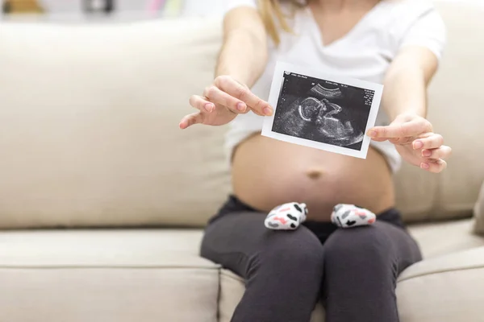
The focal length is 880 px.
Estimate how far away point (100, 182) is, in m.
1.258
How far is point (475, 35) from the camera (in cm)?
134.0
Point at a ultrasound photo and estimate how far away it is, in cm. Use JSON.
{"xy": [322, 111], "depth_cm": 94.7}
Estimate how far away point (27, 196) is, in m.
1.252
